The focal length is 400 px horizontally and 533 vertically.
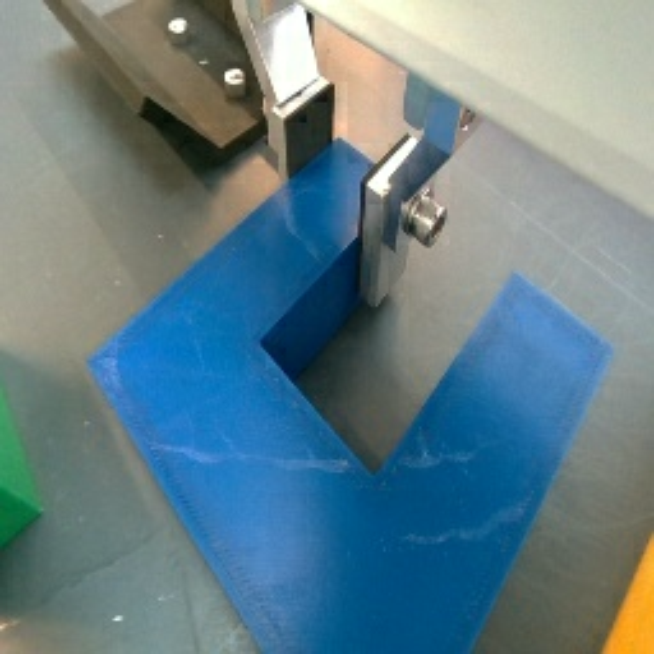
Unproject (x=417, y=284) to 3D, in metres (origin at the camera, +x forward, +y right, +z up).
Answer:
(0.154, 0.038, 0.012)

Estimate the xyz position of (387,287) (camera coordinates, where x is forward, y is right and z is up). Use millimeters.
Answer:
(145, 24, 11)

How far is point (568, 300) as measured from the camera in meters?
0.152

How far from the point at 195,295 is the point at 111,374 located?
0.029 metres

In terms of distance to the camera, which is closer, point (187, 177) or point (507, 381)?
point (507, 381)

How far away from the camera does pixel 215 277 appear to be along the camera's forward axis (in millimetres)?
127

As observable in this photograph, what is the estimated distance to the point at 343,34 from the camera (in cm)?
23.1

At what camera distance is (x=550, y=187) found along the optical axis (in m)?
0.179

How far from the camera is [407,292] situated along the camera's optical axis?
0.500 feet

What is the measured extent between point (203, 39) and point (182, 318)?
0.492ft

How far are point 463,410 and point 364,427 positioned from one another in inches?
1.33

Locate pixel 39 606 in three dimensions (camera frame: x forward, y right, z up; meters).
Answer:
(0.107, -0.076, -0.057)

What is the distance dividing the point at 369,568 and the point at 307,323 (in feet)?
0.204

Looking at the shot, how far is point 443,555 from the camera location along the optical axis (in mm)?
91

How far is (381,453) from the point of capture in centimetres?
12.5

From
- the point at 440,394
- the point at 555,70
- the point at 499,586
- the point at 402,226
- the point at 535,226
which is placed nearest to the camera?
the point at 555,70

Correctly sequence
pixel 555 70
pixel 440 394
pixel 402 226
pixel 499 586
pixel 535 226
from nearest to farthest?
pixel 555 70 < pixel 499 586 < pixel 440 394 < pixel 402 226 < pixel 535 226

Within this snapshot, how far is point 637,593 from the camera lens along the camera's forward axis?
107mm

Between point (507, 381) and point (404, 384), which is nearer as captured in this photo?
point (507, 381)

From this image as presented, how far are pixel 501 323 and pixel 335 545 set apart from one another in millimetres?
69

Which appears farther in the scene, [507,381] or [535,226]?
[535,226]

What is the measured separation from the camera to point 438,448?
10.2 cm
